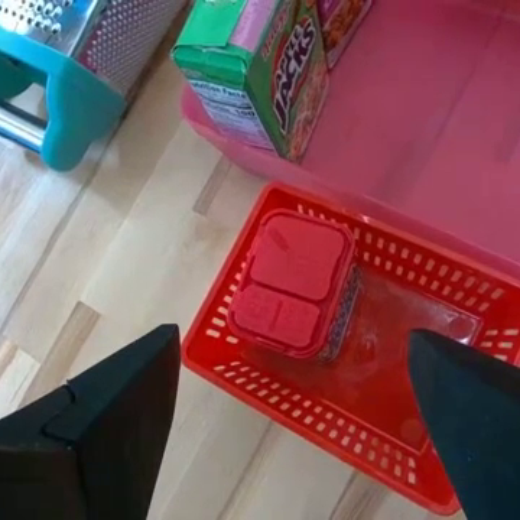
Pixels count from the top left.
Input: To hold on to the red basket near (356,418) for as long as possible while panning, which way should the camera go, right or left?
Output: right
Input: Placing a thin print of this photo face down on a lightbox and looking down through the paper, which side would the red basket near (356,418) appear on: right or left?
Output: left
